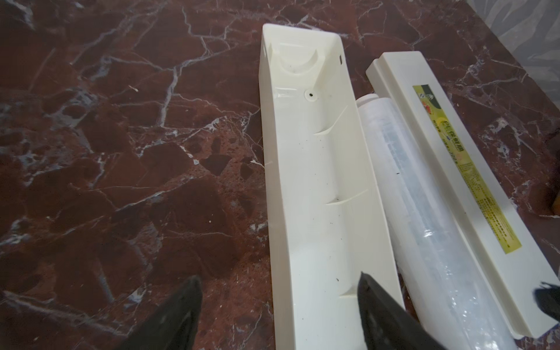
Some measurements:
fingertip move to the plastic wrap roll near <456, 306> (cm; use signs: + is right and down and forward):
[15, 8, 4]
the yellow-green label near <510, 243> lateral side vs the fingertips:
right
the yellow-green label near <510, 243> along-axis offset from the jaw tips (cm):
10
